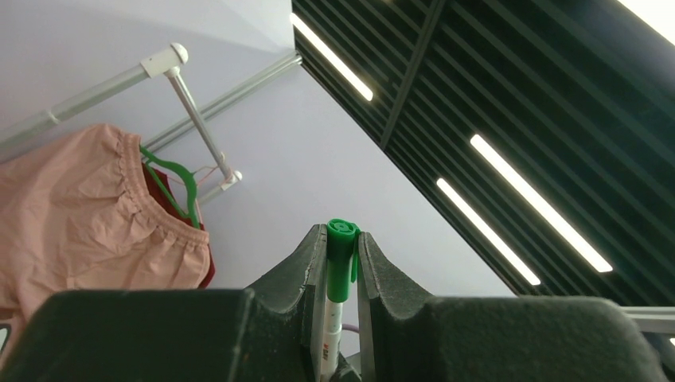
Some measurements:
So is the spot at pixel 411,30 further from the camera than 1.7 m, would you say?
Yes
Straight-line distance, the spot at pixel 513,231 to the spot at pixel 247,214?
I get 2.32 m.
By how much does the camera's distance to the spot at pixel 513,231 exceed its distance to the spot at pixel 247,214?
Looks like 1.70 m.
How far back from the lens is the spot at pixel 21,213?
About 0.63 m from the camera.
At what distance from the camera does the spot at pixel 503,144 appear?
2.16 m or so.
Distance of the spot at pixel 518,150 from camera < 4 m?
Yes
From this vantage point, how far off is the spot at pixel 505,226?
Roughly 2.68 m.
